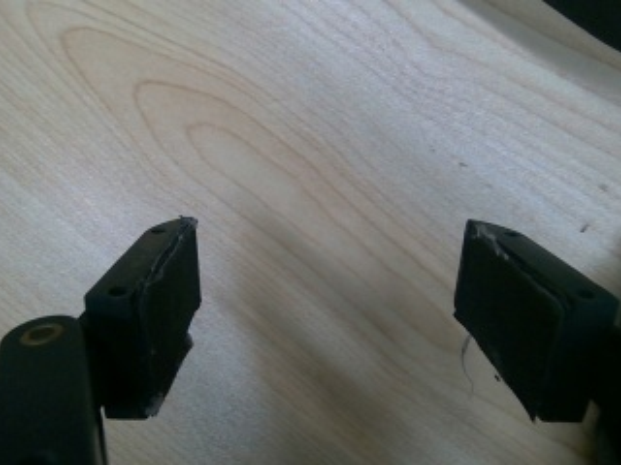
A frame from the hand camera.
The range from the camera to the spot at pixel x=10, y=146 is 128mm.
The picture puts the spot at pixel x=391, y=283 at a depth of 124mm.
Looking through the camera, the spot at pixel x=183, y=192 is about 127mm away.
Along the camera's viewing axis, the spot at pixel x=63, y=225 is 128mm out.
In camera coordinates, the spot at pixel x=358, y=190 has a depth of 125mm.
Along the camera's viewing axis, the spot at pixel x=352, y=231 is 125mm out.
